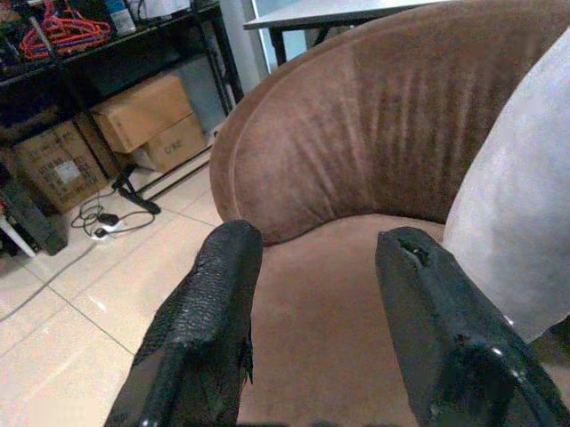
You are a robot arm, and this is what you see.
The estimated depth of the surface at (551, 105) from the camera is 30.7 cm.
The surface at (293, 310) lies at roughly 57.7 cm from the camera.
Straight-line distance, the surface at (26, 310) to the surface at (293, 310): 126.0 cm.
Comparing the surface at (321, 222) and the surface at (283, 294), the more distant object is the surface at (321, 222).
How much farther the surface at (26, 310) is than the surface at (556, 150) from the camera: 103.4 cm.
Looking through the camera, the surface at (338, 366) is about 48.7 cm away.
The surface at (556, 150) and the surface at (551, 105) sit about 4.0 cm from each other.
